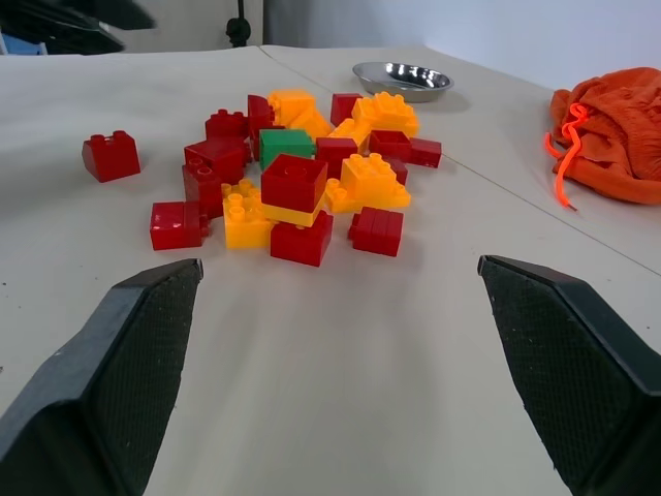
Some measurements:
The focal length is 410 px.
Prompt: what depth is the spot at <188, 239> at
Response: 245 millimetres

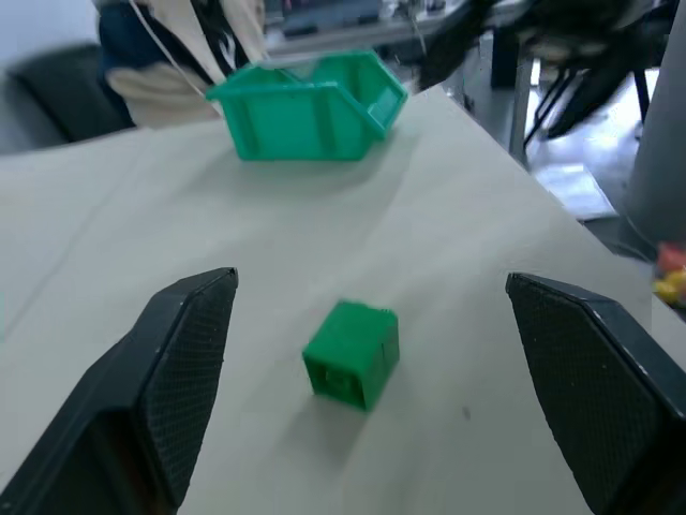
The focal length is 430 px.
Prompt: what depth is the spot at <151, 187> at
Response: 483 millimetres

